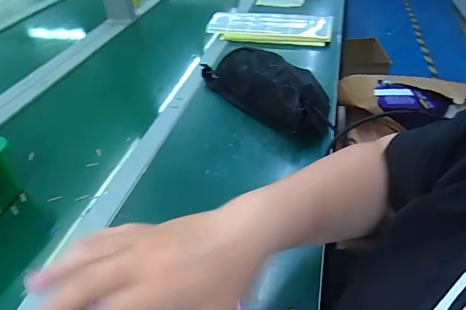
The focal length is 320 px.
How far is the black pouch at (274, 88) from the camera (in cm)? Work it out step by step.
Endpoints: (201, 64), (327, 132)
Actual size ~ 27.7 cm
Size in the image = sqrt((327 - 201)**2 + (132 - 64)**2) = 143 px
Depth = focal length * actual size / size in the image = 320 * 27.7 / 143 = 62.0 cm
